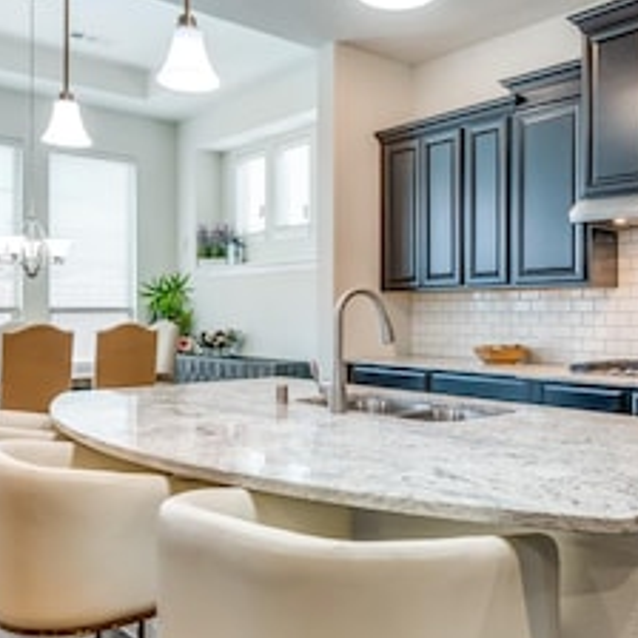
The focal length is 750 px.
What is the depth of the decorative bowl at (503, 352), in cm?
468.9
